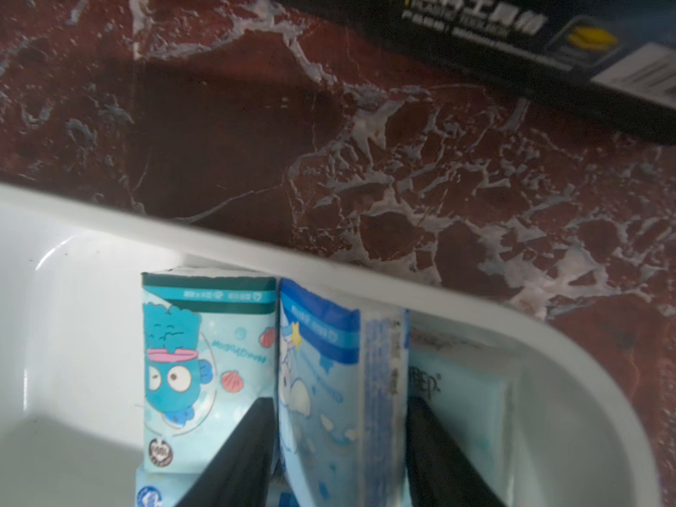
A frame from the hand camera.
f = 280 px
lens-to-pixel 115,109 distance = 133 mm
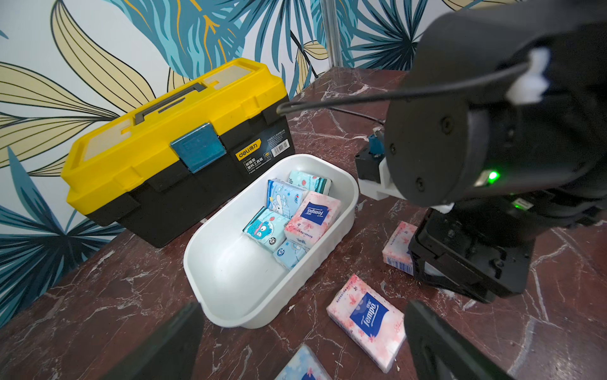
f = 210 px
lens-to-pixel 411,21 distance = 588 mm
